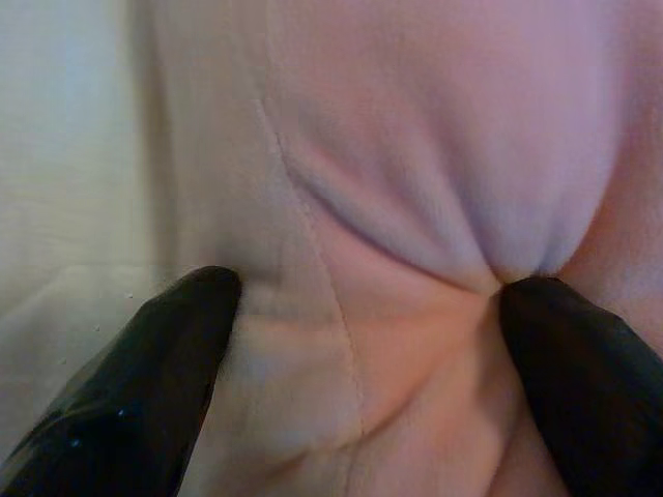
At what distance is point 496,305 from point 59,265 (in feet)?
0.393

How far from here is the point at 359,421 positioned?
0.085 m

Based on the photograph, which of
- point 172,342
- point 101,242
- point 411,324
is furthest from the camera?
point 101,242

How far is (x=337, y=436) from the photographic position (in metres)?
0.085

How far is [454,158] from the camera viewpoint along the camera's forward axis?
0.079 meters

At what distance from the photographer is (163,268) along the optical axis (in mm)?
116

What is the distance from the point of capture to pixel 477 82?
0.241 feet

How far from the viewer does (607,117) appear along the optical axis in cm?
7.9

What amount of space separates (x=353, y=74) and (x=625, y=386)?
67 millimetres

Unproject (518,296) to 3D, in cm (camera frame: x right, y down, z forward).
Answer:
(3.7, 1.0, 8.5)

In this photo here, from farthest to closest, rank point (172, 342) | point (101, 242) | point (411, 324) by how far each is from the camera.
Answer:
point (101, 242) > point (411, 324) > point (172, 342)

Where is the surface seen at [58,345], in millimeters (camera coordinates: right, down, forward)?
(-73, 25, 111)

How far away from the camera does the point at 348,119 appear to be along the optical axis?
0.257ft

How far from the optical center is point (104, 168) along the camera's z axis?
0.133 metres

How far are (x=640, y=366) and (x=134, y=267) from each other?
12.1 centimetres

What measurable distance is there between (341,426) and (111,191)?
3.95 inches

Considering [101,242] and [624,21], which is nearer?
[624,21]

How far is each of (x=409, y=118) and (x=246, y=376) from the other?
2.41 inches

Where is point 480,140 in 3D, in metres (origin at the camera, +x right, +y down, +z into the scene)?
(0.027, -0.020, 0.077)

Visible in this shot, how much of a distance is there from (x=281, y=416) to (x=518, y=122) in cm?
7.3

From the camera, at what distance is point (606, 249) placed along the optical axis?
0.087 m

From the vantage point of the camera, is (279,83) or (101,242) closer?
(279,83)

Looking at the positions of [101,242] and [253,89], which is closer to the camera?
[253,89]
